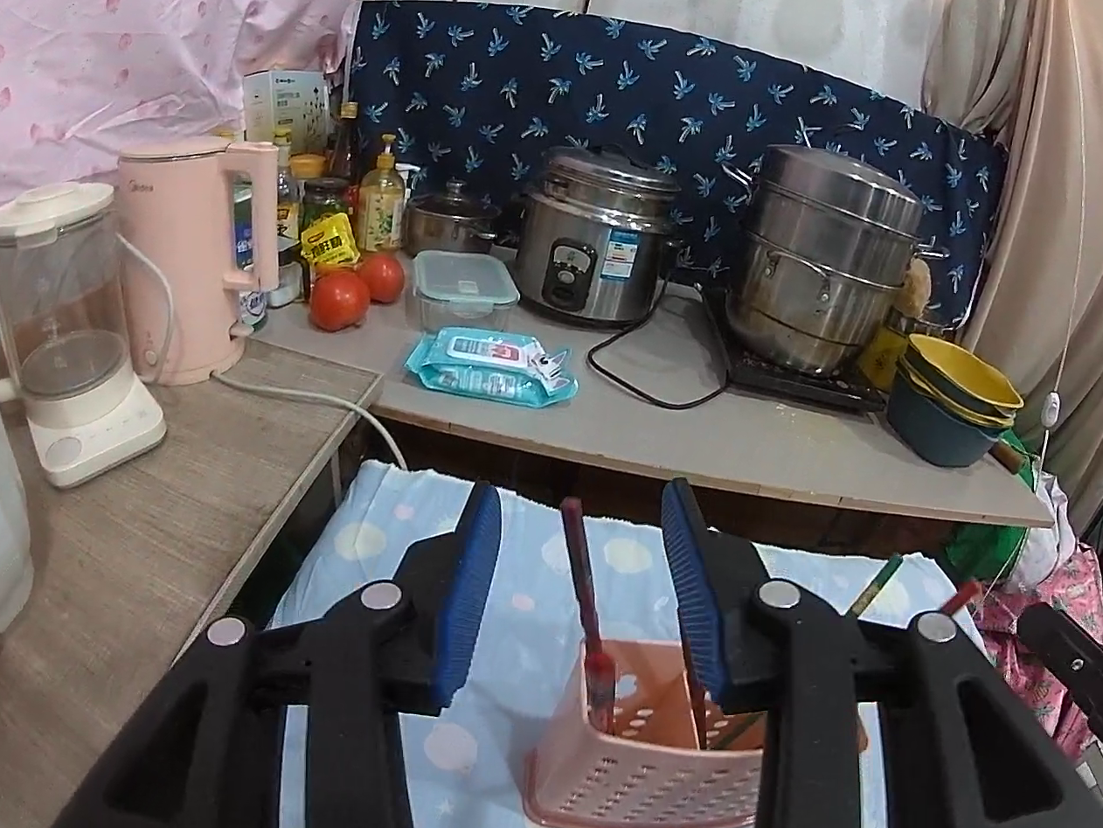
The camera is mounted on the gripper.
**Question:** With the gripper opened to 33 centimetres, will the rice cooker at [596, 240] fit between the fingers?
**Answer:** yes

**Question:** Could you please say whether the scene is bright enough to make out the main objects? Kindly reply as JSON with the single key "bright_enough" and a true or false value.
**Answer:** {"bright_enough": true}

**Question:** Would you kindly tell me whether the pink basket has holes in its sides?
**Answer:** Yes, it does.

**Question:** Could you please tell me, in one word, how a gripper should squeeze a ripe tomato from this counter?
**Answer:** Gently

